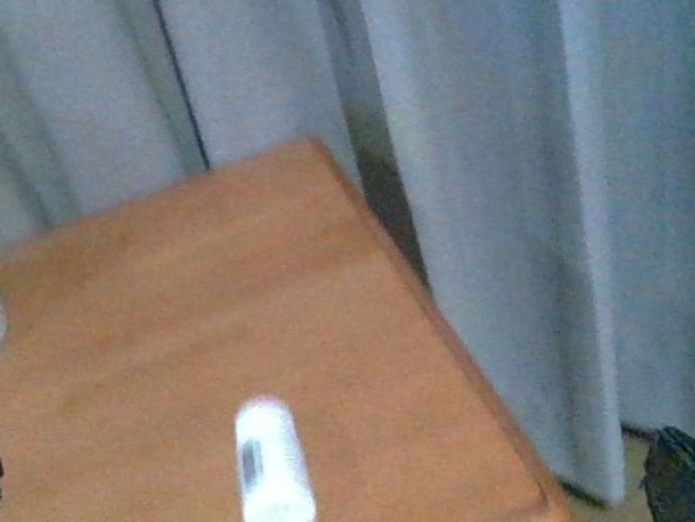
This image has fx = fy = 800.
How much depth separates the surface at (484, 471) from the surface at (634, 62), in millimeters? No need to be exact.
About 321 millimetres
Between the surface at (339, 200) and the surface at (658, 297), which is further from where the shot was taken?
The surface at (658, 297)
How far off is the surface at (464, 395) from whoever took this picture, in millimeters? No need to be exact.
About 373 millimetres
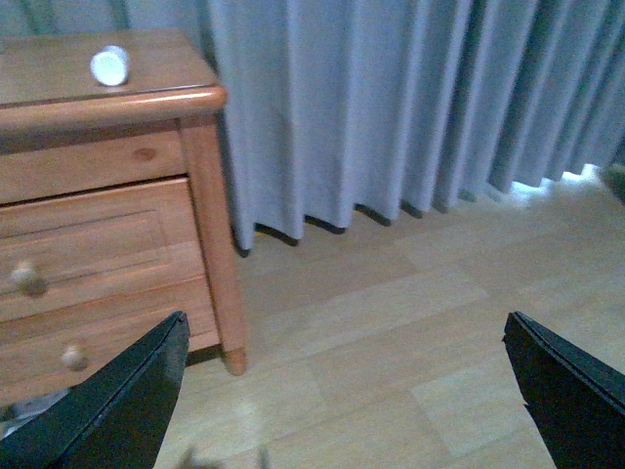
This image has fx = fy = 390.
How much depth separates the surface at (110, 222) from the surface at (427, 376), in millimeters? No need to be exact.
About 273 millimetres
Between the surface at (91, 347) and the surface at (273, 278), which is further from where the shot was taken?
The surface at (273, 278)
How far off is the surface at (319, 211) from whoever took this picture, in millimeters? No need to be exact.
About 1011 millimetres
